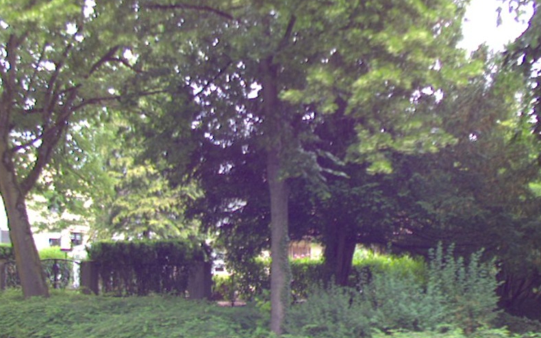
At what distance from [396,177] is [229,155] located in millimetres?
3532

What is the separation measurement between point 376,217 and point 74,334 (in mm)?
5996

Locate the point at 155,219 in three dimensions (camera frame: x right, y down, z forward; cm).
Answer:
(-423, 183, 2510)

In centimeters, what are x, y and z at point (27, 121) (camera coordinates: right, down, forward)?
(-548, -103, 1554)

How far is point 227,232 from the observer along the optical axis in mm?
16801

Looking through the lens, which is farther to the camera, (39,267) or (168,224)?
(168,224)

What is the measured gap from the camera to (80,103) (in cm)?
1455

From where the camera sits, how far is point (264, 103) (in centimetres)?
1177

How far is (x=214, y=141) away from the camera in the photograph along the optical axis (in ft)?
48.3

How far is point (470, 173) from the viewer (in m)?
13.5

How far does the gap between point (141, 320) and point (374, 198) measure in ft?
16.0

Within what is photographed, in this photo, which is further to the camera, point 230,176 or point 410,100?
point 230,176

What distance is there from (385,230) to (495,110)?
3.31 meters

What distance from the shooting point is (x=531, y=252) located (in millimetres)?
14311

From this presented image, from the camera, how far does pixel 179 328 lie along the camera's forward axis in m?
10.2

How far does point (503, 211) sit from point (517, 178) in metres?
0.76

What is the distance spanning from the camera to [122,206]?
24912 millimetres

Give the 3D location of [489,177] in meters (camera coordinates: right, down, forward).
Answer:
(4.40, 0.18, 13.85)

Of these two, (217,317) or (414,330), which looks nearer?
(414,330)

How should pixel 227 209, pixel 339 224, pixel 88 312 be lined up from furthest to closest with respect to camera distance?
pixel 227 209 → pixel 339 224 → pixel 88 312

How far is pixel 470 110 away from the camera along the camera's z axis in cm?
1263

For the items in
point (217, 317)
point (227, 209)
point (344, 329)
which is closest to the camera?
point (344, 329)

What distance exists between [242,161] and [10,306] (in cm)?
546
